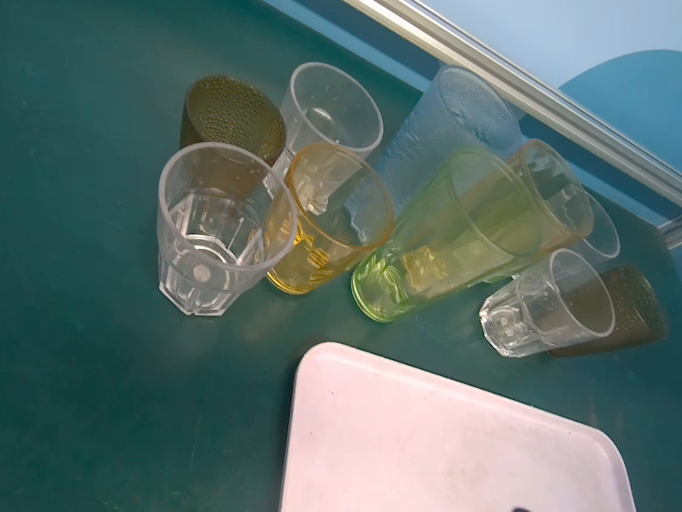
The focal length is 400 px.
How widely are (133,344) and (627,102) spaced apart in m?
0.715

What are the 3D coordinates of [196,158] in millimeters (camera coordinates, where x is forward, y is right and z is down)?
(240, -89, -53)

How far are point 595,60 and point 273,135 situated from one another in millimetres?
511

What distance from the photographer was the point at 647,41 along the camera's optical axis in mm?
582

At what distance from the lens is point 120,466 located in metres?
0.210

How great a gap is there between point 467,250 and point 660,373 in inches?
19.51

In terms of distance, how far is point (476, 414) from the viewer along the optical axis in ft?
1.214

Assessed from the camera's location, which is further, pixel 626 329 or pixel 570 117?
pixel 570 117

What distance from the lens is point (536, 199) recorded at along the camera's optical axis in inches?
11.94

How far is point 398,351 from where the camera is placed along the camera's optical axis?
35.9 centimetres

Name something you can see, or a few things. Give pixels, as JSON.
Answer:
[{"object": "clear faceted glass", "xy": [215, 233]}]

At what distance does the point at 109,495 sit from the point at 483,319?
1.206ft

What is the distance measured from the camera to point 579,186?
1.179 feet

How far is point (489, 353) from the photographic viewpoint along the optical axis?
1.382ft

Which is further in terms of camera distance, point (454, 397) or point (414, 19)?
point (414, 19)

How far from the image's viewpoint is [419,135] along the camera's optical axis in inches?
12.71

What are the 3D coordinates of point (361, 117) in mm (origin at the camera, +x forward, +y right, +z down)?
(353, 14, -105)

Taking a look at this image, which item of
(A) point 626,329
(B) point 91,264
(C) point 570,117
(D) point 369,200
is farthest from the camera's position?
(C) point 570,117
